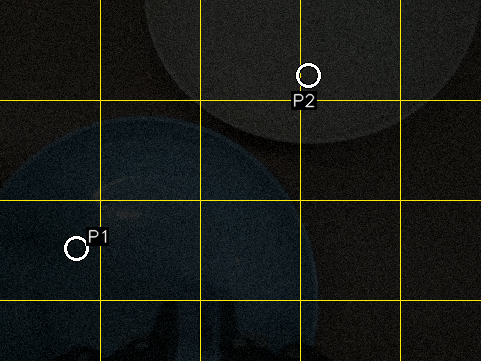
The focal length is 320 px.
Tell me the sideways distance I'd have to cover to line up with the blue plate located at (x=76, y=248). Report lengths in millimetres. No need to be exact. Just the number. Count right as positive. -79
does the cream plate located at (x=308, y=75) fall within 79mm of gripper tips nope
